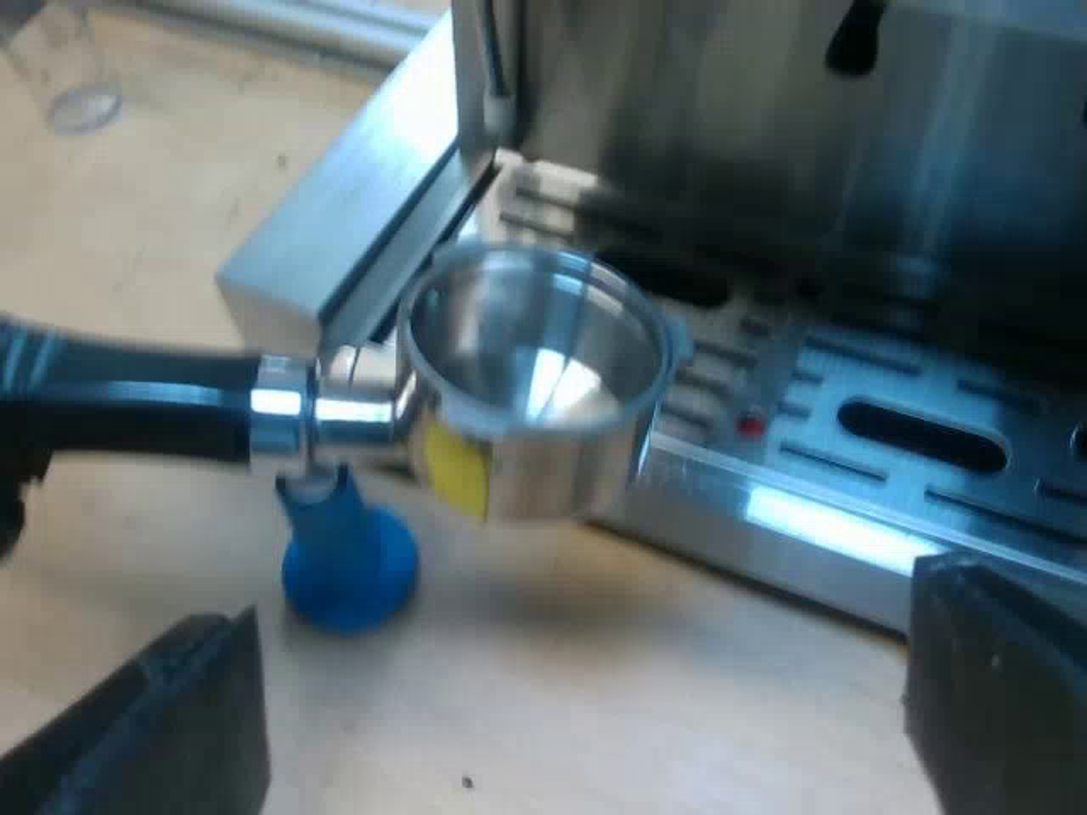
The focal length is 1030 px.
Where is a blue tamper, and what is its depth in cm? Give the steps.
Position in the image: (352, 559)
Edges: (286, 553), (415, 546)
Size in pixels = sqrt((415 - 286)^2 + (553 - 546)^2) = 129 px
Actual size ≈ 4.8 cm
Depth = focal length * actual size / size in pixels = 1030 * 4.8 / 129 = 38.3 cm
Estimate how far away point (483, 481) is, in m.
0.224
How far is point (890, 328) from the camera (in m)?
0.384
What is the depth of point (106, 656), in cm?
38.5
